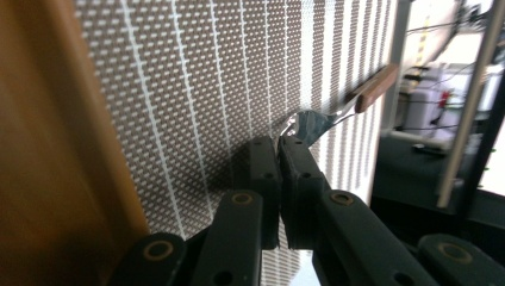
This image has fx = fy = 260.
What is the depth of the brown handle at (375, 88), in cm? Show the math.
Physical size ≈ 1.3 cm
Endpoints: (368, 80), (381, 94)
Apparent size = √((381 − 368)² + (94 − 80)²) = 19 px
Distance = focal length × physical size ÷ apparent size = 260 × 1.3 ÷ 19 = 17.8 cm
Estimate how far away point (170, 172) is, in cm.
7.4
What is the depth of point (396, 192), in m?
1.429
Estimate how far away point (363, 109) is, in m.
0.161
